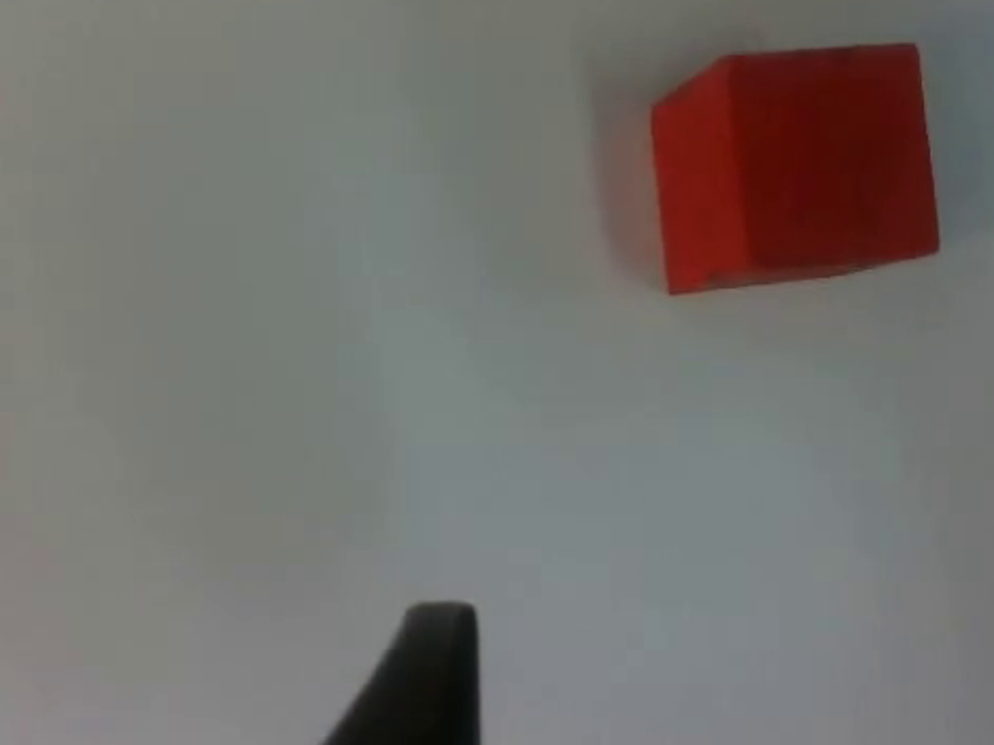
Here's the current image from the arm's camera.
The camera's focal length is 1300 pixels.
Query: Checking: how far is the red cube from my camera right now?
Result: 291 mm.
Query: Could a parallel gripper set to 100 mm close around the red cube?
Result: Yep.
